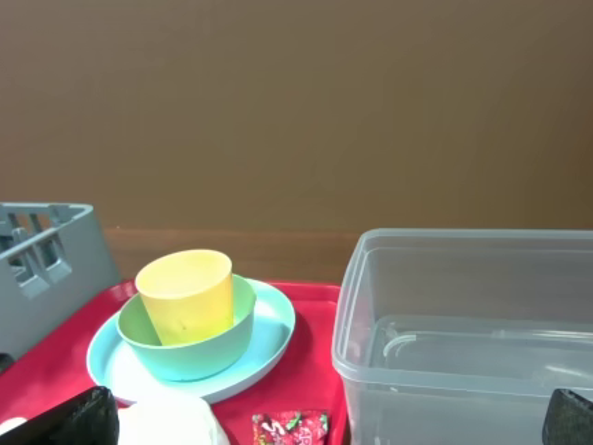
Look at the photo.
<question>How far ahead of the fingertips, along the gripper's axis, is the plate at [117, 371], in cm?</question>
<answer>22.9 cm</answer>
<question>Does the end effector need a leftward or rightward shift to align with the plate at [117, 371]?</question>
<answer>left</answer>
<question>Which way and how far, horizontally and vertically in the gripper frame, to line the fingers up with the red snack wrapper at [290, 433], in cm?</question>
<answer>left by 2.9 cm, down by 17.5 cm</answer>
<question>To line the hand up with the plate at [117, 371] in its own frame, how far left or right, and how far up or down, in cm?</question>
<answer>left by 18.5 cm, down by 18.6 cm</answer>
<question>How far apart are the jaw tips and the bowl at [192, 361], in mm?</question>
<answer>275 mm</answer>
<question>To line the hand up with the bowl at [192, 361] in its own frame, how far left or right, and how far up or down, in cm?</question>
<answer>left by 10.8 cm, down by 15.3 cm</answer>
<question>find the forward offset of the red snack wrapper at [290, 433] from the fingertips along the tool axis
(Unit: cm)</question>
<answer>15.4 cm</answer>
